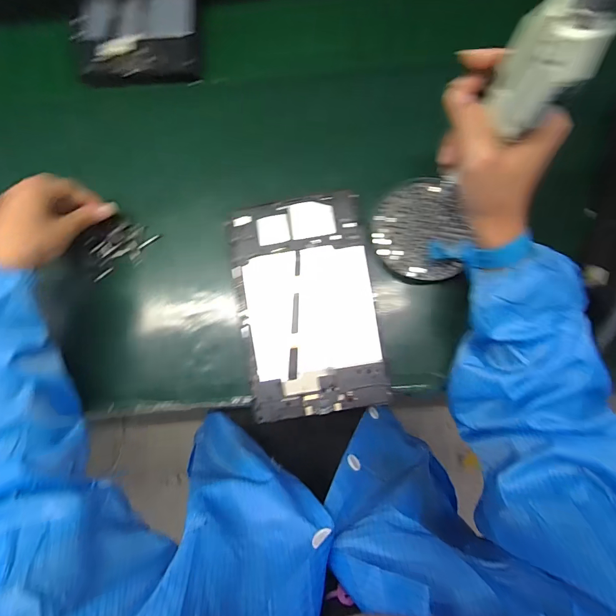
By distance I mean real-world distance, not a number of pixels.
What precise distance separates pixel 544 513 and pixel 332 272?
11.39 inches

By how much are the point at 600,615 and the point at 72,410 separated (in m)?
0.468

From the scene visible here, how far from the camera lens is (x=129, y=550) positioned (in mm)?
330

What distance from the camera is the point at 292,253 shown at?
1.345ft

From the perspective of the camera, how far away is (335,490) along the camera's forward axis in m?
0.381

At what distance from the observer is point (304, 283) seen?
407mm

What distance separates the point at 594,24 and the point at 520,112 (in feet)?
0.162

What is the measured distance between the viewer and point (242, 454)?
1.459 ft

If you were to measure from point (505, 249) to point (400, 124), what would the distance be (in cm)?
22.8

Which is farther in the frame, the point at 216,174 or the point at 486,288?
the point at 216,174

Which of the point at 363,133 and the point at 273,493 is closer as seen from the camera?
the point at 273,493

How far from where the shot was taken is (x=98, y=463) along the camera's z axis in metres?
1.114

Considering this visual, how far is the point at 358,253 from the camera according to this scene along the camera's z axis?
40.7cm

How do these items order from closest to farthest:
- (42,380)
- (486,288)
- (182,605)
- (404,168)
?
(182,605)
(486,288)
(42,380)
(404,168)

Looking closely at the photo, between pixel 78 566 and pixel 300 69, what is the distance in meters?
0.570

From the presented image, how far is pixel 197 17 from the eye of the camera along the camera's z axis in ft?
1.462

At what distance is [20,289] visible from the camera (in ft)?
1.062

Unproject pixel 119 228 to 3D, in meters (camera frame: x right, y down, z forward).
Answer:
(-0.225, -0.095, 0.430)

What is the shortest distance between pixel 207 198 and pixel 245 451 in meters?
0.321

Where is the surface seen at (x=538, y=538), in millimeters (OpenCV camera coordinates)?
(182, 181, 283)

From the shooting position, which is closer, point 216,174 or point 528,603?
point 528,603

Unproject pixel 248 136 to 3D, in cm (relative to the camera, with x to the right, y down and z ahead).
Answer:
(-7.8, -22.5, 47.2)

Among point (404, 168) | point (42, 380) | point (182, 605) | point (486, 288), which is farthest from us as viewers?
point (404, 168)
